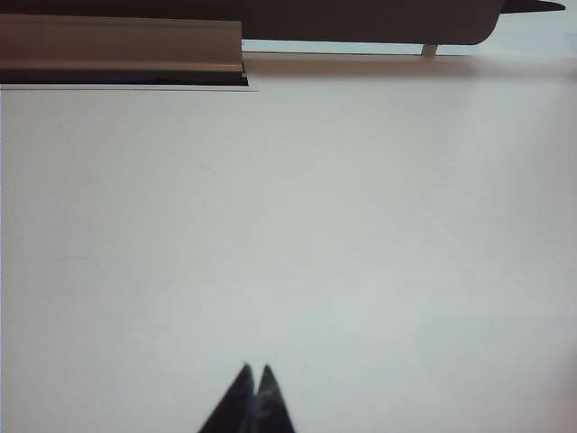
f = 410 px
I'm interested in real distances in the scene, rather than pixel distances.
distance the spot at (134, 388) and the spot at (389, 298)
Tell me briefly.
I get 15.9cm.

Which of these two is further from the camera: the spot at (428, 28), the spot at (64, 325)? Tell me briefly.
It's the spot at (428, 28).

depth of the spot at (494, 309)
Tell me briefly.
It's roughly 26.8cm from the lens.

depth check: the spot at (481, 400) vs the spot at (196, 222), which is farther
Tell me briefly.
The spot at (196, 222) is farther.

Tell me how far into the scene the spot at (134, 388) sits, measured from the camera. Tell me briefly.
About 20.9cm from the camera.

If I'm looking through this camera, how far away is the spot at (389, 298)? Tell me briefly.
Maybe 26.9cm.

What's the as-the-crow-flies distance from the spot at (481, 400) to the spot at (428, 28)? Tell me briefly.
The distance is about 59.8cm.

